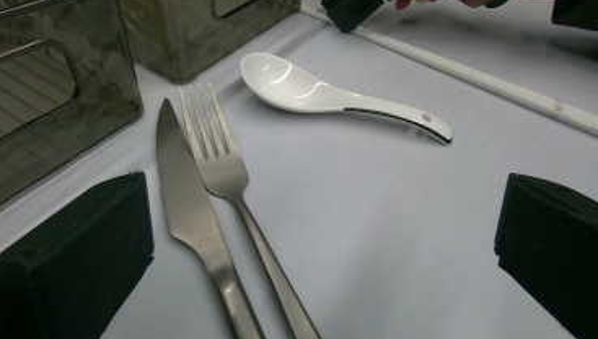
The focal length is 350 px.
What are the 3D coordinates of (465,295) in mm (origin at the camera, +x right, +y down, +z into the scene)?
(72, 55, 156)

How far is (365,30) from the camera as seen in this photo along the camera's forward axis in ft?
0.966

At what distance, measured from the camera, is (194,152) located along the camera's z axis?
0.620 feet

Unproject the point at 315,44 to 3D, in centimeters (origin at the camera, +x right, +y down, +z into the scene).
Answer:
(1.3, -9.8, 27.7)

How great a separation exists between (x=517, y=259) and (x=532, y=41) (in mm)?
315

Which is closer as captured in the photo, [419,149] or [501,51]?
[419,149]

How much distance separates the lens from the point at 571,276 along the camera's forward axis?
69 millimetres

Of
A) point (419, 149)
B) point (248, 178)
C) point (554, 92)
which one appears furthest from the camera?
point (554, 92)

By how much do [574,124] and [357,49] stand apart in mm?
160

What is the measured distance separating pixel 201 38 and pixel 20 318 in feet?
0.655

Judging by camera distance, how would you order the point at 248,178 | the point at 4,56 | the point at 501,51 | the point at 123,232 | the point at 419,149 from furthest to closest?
the point at 501,51, the point at 419,149, the point at 248,178, the point at 4,56, the point at 123,232

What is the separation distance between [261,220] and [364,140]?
0.270 feet

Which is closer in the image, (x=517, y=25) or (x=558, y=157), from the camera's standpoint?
(x=558, y=157)

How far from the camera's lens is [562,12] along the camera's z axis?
0.281m

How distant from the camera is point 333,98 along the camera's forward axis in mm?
221

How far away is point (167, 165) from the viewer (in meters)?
0.180

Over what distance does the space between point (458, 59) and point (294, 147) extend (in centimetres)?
17.3

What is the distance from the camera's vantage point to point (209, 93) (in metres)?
0.225

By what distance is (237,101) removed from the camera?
0.223 metres

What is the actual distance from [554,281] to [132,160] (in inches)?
7.08

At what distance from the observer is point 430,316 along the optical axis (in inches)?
5.83

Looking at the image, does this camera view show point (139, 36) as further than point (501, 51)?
No

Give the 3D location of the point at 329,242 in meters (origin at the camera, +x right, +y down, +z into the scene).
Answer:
(0.014, 0.034, 0.166)
